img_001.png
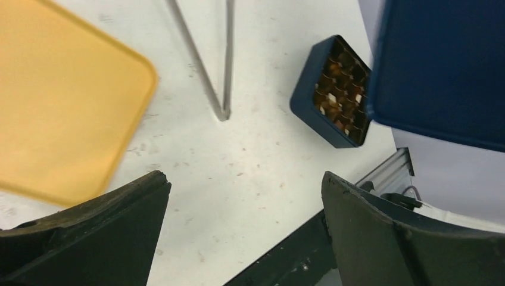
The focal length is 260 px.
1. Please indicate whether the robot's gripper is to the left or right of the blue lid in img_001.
left
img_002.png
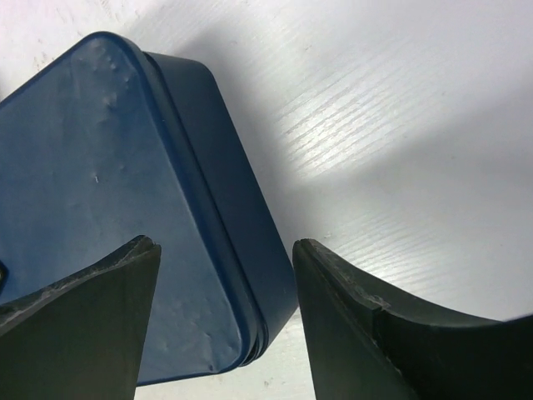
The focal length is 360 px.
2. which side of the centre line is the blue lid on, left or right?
left
